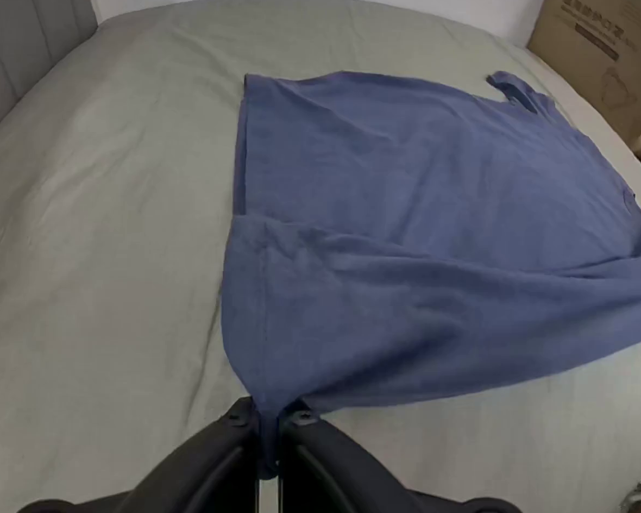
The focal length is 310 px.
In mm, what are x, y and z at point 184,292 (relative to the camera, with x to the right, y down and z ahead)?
(-87, 23, 183)

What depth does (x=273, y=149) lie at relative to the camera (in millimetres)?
263

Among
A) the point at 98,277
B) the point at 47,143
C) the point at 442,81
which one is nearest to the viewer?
the point at 98,277

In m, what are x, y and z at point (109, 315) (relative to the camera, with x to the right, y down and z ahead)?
(-0.136, 0.038, 0.166)

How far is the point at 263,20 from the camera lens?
1.653 ft

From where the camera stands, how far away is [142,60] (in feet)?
1.224

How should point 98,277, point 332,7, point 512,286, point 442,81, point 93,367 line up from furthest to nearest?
1. point 332,7
2. point 442,81
3. point 512,286
4. point 98,277
5. point 93,367

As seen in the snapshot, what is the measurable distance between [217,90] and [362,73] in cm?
18.1

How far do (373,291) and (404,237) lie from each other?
57 mm

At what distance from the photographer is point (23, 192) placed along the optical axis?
210 mm

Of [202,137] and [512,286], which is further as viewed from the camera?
[202,137]

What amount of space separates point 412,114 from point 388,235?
187 millimetres

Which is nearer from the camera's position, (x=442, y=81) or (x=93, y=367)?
(x=93, y=367)

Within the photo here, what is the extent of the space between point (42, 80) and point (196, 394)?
0.663 m

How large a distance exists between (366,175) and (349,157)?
0.085 ft

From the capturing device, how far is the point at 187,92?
0.315m

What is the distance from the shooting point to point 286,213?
0.228m

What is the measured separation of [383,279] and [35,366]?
0.247m

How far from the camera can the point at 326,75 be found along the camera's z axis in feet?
1.168

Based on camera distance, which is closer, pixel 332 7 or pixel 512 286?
pixel 512 286

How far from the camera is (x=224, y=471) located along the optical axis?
62 millimetres

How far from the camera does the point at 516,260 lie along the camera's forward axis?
0.249m

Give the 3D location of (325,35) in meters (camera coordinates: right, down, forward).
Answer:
(0.025, -0.395, 0.468)
